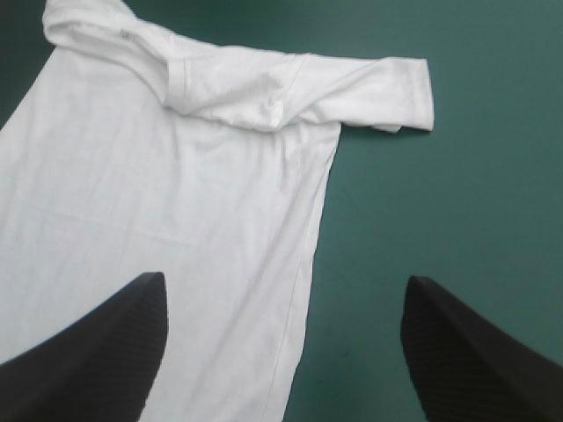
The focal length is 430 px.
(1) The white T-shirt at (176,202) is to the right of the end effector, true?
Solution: no
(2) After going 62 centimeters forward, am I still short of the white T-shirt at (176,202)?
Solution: no
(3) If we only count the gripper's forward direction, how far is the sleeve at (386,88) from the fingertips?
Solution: about 37.6 centimeters
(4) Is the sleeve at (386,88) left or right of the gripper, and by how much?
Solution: right: 11.2 centimeters
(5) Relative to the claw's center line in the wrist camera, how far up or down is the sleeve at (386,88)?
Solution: up: 1.0 centimeters
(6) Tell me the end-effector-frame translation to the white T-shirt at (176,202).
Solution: left: 10.8 centimeters, down: 9.4 centimeters, forward: 30.3 centimeters
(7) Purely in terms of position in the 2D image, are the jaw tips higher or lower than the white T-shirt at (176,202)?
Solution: lower
